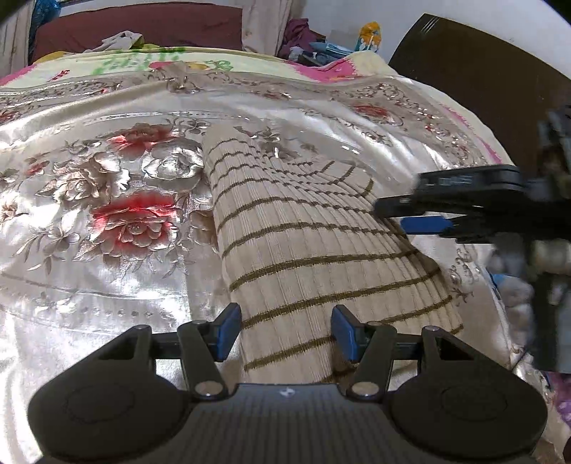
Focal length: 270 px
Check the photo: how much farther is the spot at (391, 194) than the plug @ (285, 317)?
I can't find the plug in this picture.

